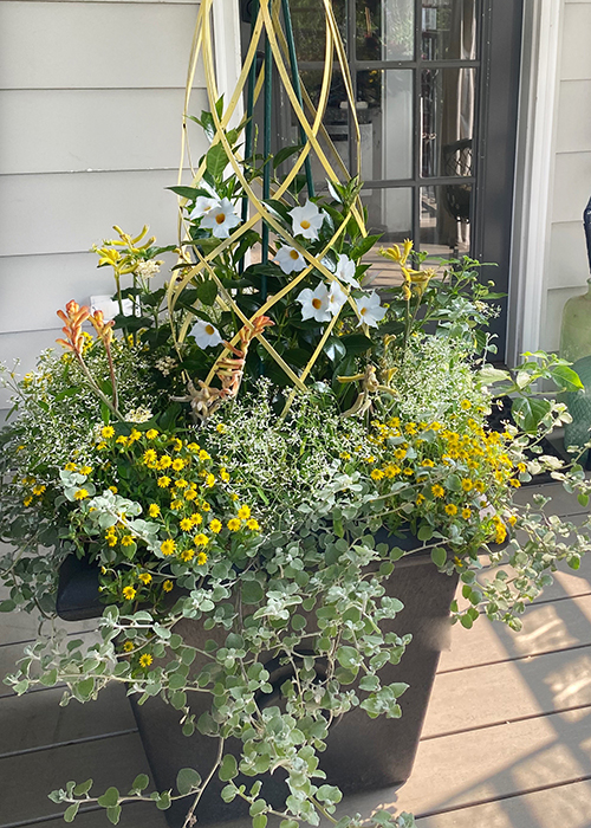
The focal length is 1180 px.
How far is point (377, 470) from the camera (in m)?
1.383
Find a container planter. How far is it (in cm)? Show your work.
Location: (349, 736)
Edges: (136, 718), (434, 676)
Apparent span = sqrt((434 - 136)^2 + (718 - 676)^2) = 301 px
Actual span ≈ 38.0 cm
Distance from the camera = focal length * actual span / apparent span = 1180 * 38.0 / 301 = 149.0 cm
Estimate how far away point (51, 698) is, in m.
1.802
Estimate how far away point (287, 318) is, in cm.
143.1
